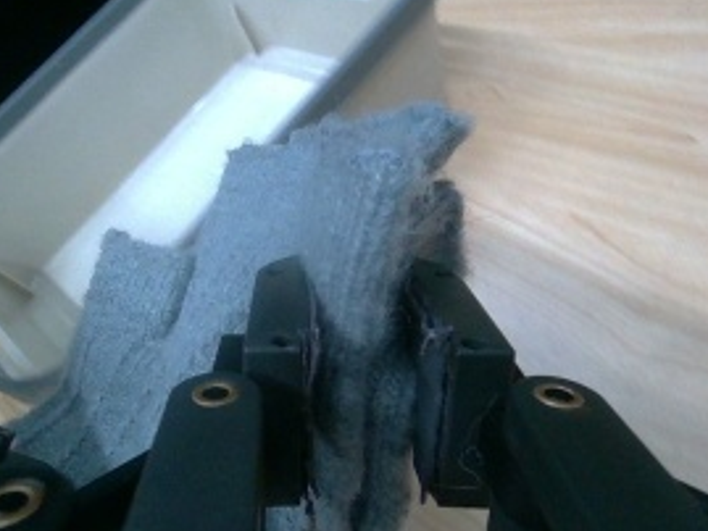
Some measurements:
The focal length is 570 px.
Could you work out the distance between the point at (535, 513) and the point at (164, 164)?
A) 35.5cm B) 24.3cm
A) 35.5cm

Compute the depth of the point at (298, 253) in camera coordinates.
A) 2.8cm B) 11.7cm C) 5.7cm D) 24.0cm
B) 11.7cm

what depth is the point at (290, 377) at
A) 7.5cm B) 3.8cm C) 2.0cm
A) 7.5cm

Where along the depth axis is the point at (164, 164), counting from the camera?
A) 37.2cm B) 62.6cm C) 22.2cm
A) 37.2cm

